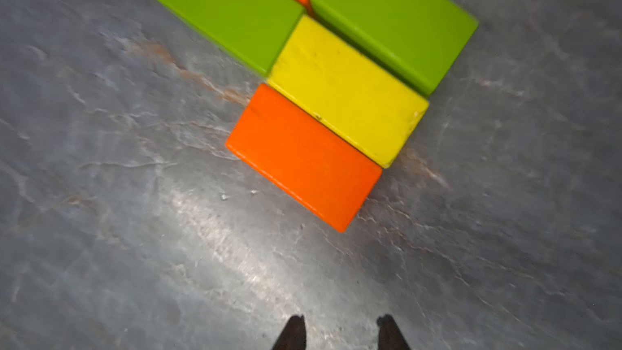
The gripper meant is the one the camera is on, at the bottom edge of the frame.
Looking through the wrist camera, the vertical separation between the gripper's forward line and the green rectangular wooden brick at pixel 228,3 is 3.8 in up.
The axial distance from the jaws to the green rectangular wooden brick at pixel 228,3 is 2.5 in.
Relative to the gripper, the green rectangular wooden brick at pixel 228,3 is on the left.
